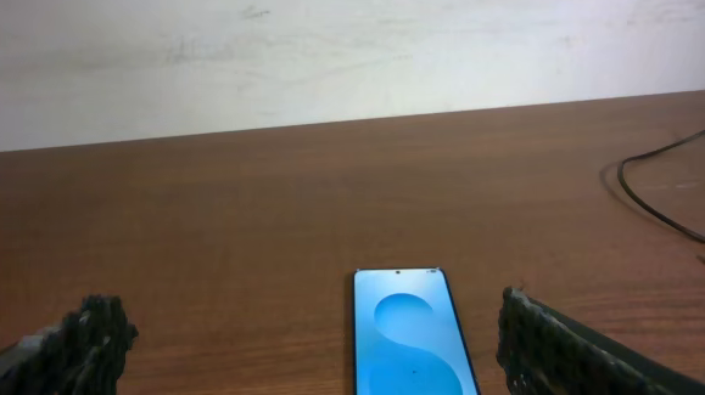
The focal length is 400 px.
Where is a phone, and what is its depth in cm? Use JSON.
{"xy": [410, 346], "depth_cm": 26.6}
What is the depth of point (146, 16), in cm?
52.9
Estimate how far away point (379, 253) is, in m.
0.359
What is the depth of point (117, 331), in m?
0.091
